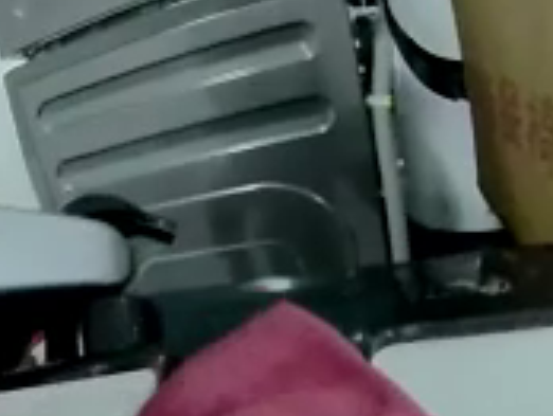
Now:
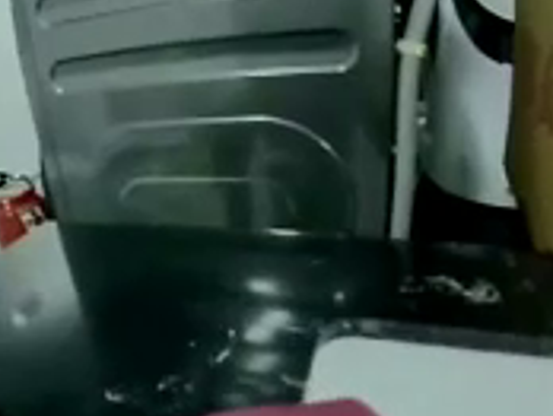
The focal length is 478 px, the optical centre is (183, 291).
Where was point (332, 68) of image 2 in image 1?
[313, 131]
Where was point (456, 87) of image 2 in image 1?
[420, 130]
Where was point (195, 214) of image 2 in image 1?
[203, 278]
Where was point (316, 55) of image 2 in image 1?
[297, 122]
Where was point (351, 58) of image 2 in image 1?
[329, 119]
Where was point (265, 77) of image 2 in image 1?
[253, 149]
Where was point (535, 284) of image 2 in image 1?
[538, 269]
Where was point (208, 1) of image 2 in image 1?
[192, 89]
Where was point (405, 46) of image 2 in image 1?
[374, 100]
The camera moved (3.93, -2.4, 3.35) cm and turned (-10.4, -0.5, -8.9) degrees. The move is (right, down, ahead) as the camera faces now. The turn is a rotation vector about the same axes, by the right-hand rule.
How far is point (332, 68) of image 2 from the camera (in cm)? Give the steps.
In image 1: (313, 131)
Lens distortion: too large to triangulate
Depth ≈ 50.4 cm
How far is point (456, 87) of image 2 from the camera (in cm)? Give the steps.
In image 1: (420, 130)
Lens distortion: too large to triangulate
Depth ≈ 98.6 cm
